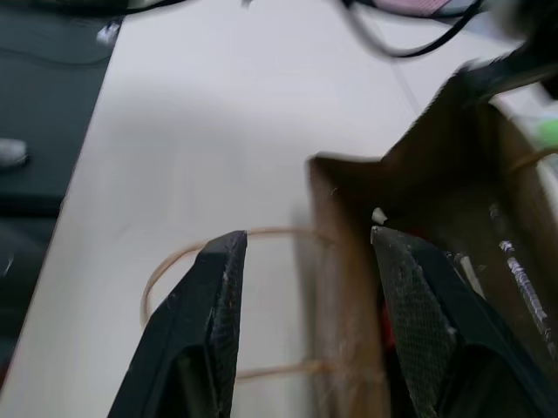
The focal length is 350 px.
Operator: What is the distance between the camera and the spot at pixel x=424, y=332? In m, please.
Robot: I'd estimate 0.067 meters.
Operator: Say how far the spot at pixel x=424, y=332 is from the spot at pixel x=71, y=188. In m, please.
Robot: The distance is about 0.254 meters.
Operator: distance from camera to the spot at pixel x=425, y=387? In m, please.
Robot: About 0.068 meters from the camera.
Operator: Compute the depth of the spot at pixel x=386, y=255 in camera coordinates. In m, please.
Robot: Roughly 0.089 meters from the viewpoint.
